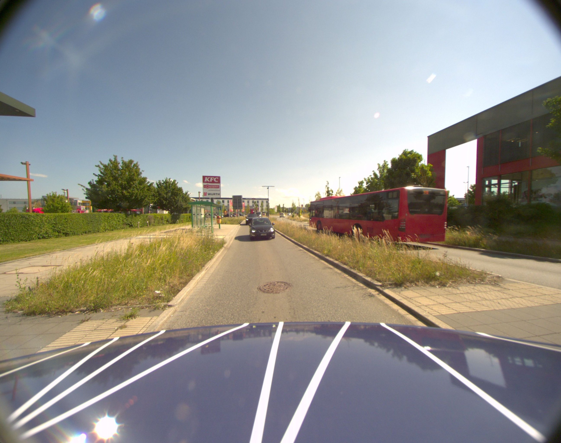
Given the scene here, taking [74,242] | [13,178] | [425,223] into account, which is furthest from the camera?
[13,178]

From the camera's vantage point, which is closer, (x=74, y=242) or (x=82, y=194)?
(x=74, y=242)

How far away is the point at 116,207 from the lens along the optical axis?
1813cm

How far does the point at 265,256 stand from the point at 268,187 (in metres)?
32.9

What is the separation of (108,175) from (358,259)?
69.9ft

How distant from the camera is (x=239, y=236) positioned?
53.8ft

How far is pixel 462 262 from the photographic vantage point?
6.86 meters

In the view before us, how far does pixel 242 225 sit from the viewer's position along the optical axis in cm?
2902

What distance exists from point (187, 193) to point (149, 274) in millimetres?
27661

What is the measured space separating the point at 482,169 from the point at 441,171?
16.0 ft

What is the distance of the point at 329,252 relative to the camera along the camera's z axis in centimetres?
704

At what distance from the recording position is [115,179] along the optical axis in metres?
17.8

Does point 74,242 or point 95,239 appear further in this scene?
point 95,239

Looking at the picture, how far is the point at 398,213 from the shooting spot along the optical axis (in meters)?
8.91

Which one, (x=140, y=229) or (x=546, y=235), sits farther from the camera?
(x=140, y=229)

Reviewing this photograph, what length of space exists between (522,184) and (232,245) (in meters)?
27.2

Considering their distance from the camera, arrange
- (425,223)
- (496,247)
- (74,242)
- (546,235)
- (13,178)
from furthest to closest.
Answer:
(13,178) > (546,235) > (74,242) > (496,247) > (425,223)

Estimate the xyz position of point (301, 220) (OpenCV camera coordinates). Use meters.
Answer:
(3.91, -0.65, 39.01)

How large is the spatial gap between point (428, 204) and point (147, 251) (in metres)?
11.1

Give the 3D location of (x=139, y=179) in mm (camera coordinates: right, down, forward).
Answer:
(-13152, -4050, 18163)

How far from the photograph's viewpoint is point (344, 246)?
7.88 metres

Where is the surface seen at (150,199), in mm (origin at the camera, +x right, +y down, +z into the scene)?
(-12601, -2297, 18937)

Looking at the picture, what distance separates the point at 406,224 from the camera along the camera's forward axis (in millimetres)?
8364
